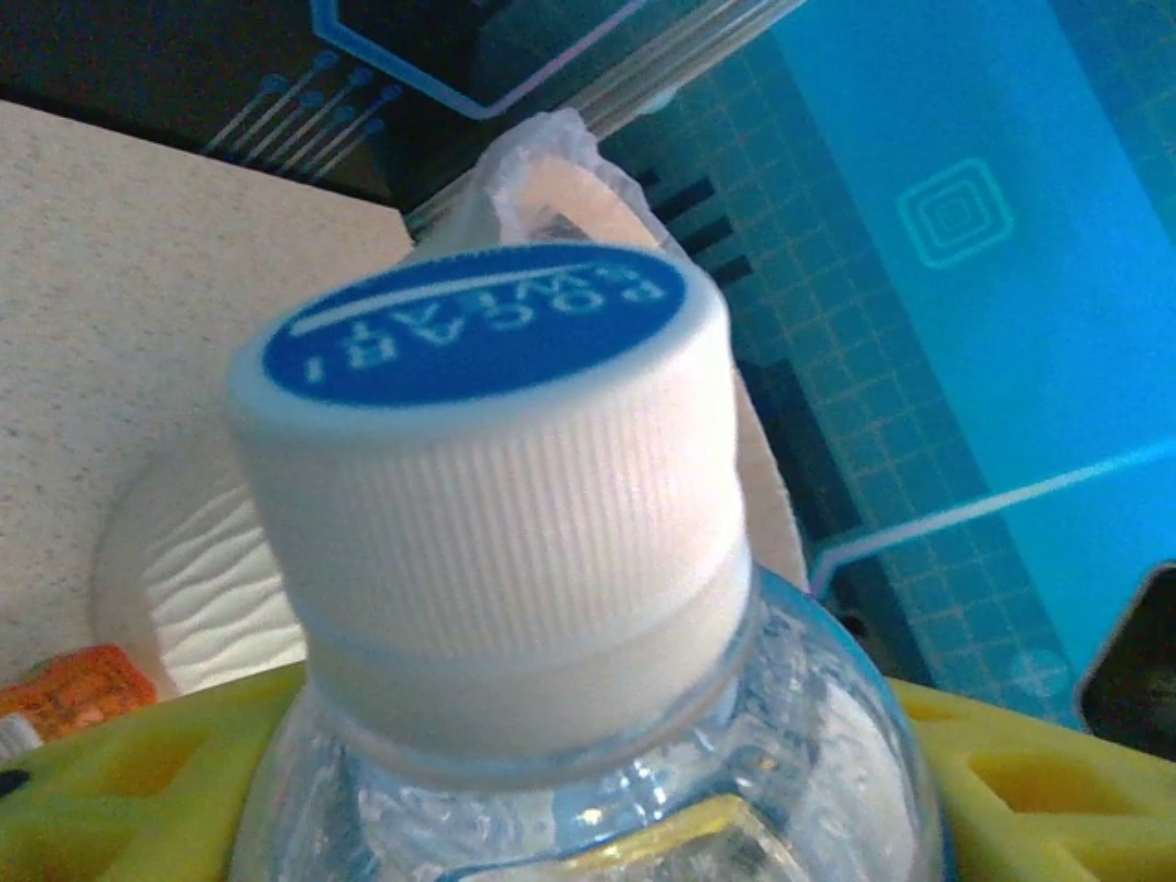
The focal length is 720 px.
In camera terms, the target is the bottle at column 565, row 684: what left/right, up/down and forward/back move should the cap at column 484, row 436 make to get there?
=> Right: 0.5 centimeters / down: 1.8 centimeters / forward: 0.5 centimeters
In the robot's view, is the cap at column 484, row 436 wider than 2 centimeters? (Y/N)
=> Y
